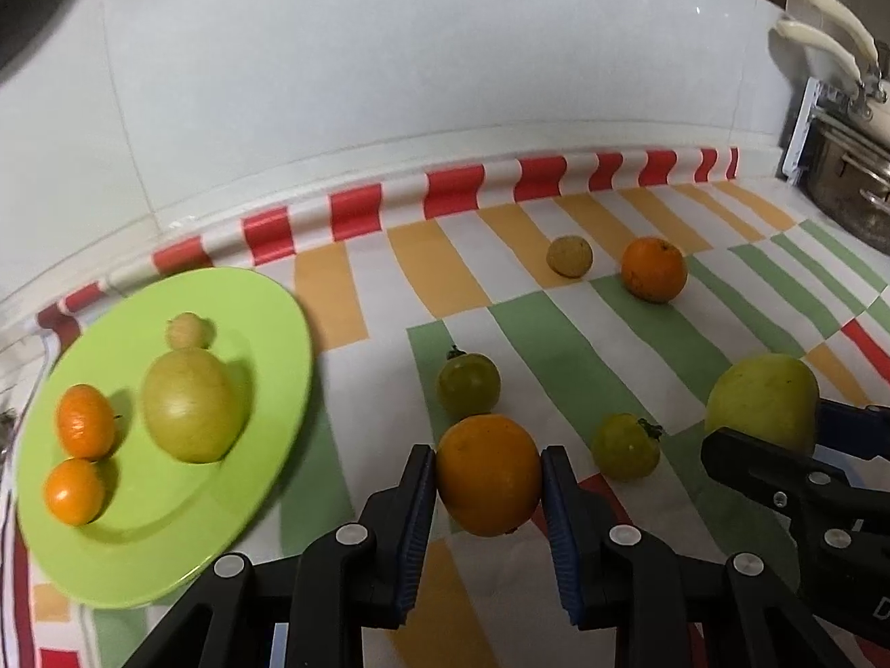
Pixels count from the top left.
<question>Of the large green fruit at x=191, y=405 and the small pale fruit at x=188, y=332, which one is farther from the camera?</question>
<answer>the small pale fruit</answer>
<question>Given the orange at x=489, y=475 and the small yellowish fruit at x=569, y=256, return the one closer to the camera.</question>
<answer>the orange</answer>
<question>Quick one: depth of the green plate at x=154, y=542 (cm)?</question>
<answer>about 12.1 cm</answer>
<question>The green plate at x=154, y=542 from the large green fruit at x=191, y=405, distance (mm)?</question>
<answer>about 66 mm</answer>
